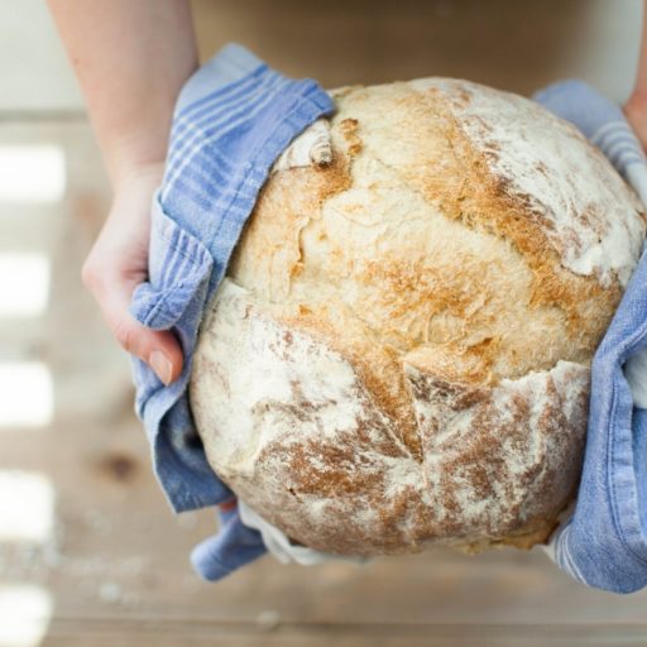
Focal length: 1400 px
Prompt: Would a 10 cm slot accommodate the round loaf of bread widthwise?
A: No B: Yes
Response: A

